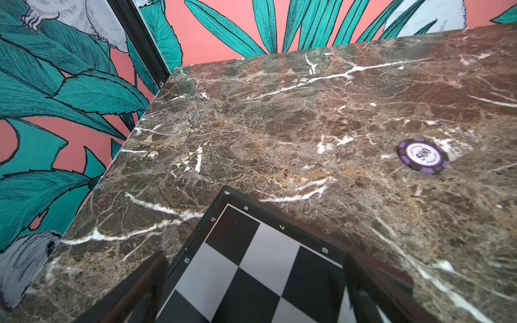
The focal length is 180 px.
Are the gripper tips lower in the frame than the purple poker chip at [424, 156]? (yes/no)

Yes.

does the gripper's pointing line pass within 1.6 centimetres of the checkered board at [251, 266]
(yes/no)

No.

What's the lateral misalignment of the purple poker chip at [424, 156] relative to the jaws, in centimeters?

16.8 centimetres to the right.

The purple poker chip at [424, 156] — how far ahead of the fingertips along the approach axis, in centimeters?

9.6 centimetres.

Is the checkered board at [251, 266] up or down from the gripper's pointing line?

Down.

